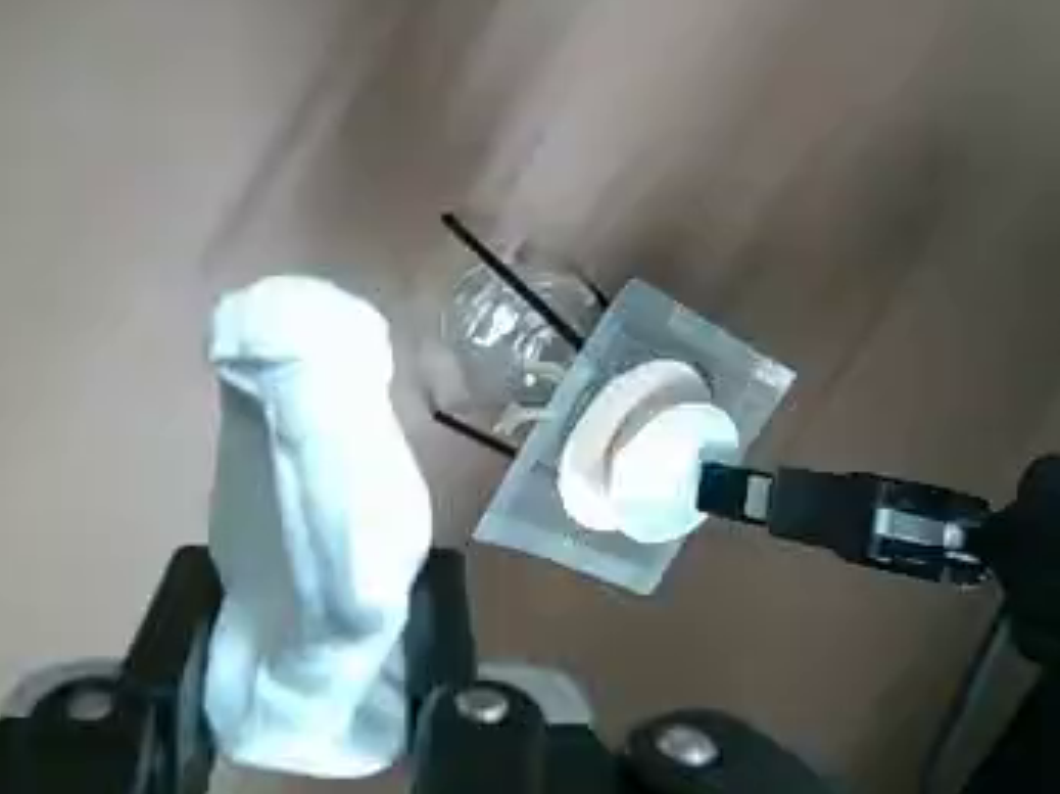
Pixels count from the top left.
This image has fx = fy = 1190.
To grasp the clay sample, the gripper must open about 27 millimeters.
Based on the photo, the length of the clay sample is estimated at 60 millimeters.
